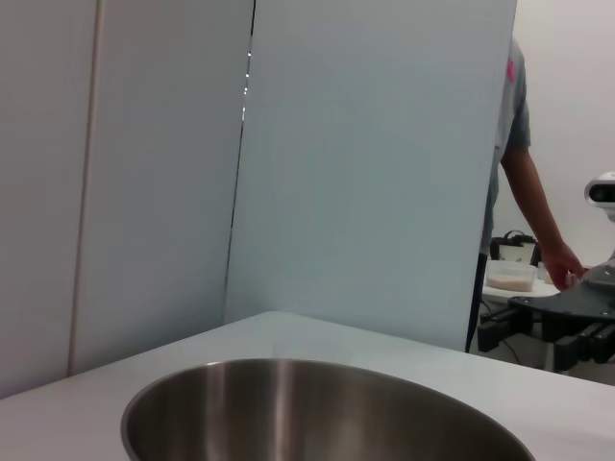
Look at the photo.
- sensor-to-small tub at pixel 511,276 distance (millimetres): 1891
- closer: the point at 266,314 or the point at 167,50: point at 167,50
- the point at 403,386 or the point at 25,297 in front: point at 403,386
- estimated 3D distance, the point at 266,314 to the small tub at pixel 511,276 (millimetres): 1229
- the point at 200,84 depth from viewpoint (millimetres): 785
- the point at 245,338 camera depth (millimetres): 756
- the point at 318,142 distance from viewpoint (millimetres): 900
- d(the point at 200,84, the point at 403,386) (millimetres): 535
